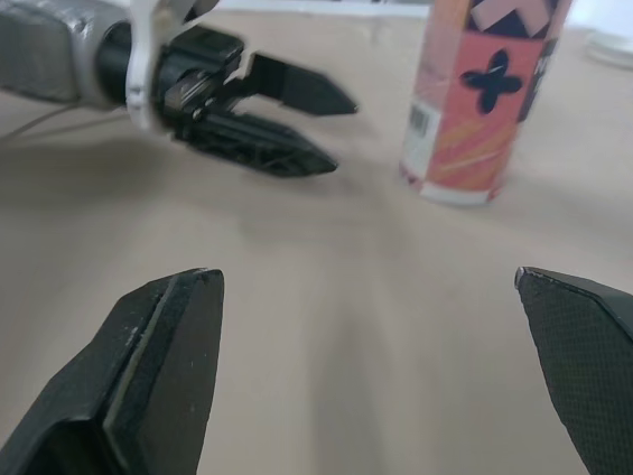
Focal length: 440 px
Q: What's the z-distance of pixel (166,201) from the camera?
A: 24.5 cm
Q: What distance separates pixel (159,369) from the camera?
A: 6.2 cm
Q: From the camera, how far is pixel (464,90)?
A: 22.0 cm
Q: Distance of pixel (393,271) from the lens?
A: 21.2 cm
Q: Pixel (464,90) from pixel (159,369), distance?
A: 20.8 cm
